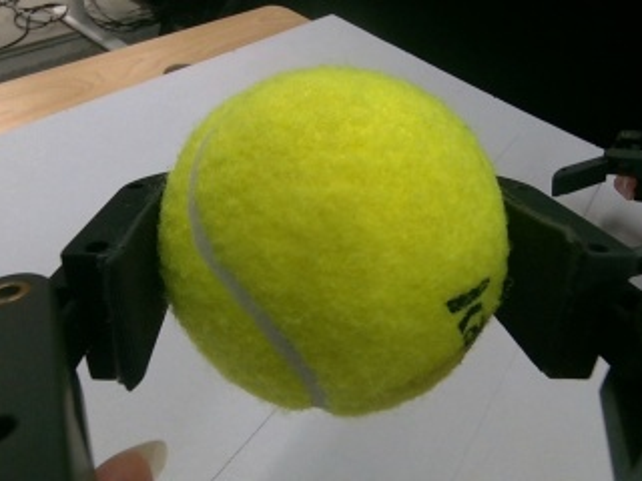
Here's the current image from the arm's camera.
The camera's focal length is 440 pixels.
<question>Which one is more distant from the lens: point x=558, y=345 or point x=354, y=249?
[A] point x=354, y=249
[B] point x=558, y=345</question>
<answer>[B] point x=558, y=345</answer>
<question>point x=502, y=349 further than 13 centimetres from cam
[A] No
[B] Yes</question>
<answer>[B] Yes</answer>
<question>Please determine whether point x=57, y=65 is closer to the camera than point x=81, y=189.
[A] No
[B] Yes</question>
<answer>[A] No</answer>
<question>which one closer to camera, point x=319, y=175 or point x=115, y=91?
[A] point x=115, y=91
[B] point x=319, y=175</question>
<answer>[B] point x=319, y=175</answer>
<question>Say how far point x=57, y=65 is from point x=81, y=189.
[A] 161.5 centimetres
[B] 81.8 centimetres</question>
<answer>[A] 161.5 centimetres</answer>
